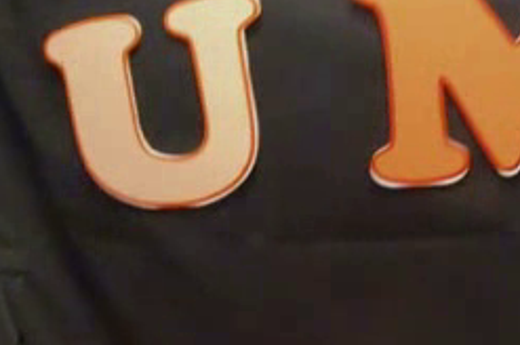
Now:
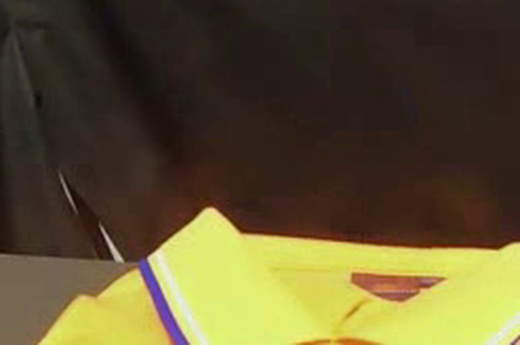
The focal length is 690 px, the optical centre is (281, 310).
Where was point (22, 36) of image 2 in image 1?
[5, 283]
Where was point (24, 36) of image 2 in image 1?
[7, 283]
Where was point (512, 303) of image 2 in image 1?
out of view
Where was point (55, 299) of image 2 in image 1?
out of view
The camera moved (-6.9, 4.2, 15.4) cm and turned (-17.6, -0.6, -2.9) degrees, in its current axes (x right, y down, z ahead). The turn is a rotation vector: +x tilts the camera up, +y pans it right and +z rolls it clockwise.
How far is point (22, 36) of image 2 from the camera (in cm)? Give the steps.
Same point in image 1: (5, 283)
Lens distortion: too large to triangulate
Estimated depth ≈ 87.3 cm
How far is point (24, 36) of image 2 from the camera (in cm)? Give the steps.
Same point in image 1: (7, 283)
Lens distortion: too large to triangulate
Estimated depth ≈ 87.4 cm
